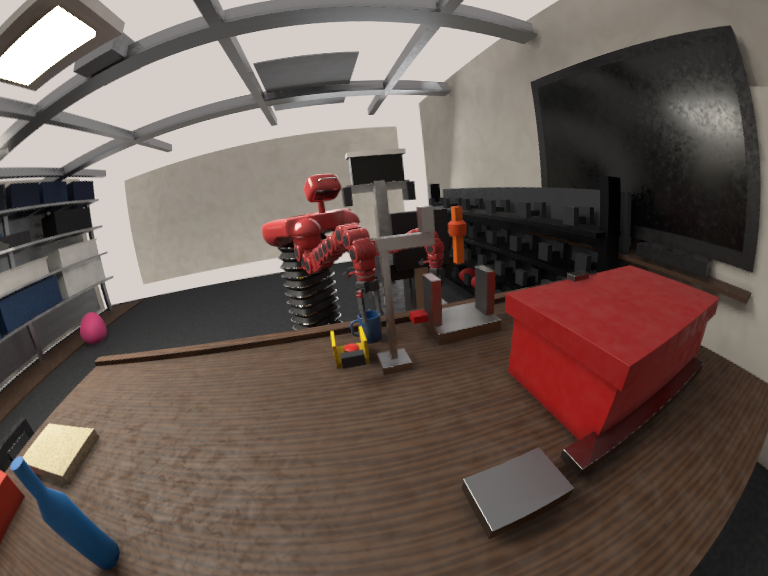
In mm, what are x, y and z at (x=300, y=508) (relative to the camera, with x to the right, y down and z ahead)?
(-175, 462, 476)

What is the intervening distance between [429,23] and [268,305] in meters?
4.302

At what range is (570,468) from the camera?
0.445m

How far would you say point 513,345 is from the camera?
2.691 feet

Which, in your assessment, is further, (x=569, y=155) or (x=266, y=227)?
(x=569, y=155)

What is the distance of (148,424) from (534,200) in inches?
130.37

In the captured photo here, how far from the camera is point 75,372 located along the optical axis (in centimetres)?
236.3

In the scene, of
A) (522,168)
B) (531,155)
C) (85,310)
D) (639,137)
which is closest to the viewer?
(639,137)

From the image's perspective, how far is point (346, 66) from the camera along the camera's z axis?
315.4cm

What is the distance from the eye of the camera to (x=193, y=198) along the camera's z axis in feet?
23.434

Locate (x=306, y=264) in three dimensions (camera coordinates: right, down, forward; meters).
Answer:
(-0.384, -0.116, 1.416)

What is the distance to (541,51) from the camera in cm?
208.3

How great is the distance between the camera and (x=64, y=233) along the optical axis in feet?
10.653

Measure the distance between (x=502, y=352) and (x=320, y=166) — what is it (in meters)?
8.056

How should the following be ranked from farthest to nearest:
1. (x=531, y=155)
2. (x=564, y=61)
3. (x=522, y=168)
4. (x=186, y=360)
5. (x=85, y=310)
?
(x=85, y=310) > (x=522, y=168) > (x=531, y=155) > (x=564, y=61) > (x=186, y=360)

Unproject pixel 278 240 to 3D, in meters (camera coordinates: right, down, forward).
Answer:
(-0.576, -0.259, 1.518)

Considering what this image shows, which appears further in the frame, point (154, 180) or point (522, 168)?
point (154, 180)

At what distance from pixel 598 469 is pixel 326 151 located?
28.500 ft

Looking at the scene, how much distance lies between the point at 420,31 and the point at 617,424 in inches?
137.13

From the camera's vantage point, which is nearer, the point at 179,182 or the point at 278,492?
the point at 278,492

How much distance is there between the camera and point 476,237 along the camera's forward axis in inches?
135.86

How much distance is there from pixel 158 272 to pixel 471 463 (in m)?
10.160

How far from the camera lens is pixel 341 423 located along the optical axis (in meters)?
0.735
